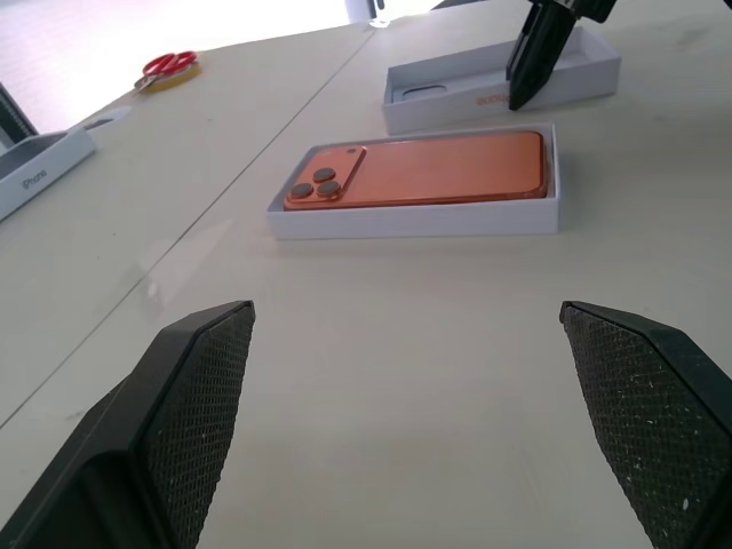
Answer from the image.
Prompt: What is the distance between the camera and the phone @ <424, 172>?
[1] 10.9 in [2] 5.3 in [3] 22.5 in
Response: 1

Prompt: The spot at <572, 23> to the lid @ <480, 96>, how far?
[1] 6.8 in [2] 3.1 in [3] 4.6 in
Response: 2

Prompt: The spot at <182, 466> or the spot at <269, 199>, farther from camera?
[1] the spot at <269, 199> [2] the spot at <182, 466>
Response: 1

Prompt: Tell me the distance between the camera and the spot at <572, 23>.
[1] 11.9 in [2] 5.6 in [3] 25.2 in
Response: 1

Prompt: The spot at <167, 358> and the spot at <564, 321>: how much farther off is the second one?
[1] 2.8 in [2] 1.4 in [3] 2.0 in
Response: 2

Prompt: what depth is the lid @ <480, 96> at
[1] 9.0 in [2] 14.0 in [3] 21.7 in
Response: 2

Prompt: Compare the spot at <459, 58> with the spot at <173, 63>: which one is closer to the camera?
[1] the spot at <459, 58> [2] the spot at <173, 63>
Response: 1

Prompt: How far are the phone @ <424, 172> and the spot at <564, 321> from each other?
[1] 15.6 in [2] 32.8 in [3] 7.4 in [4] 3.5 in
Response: 3

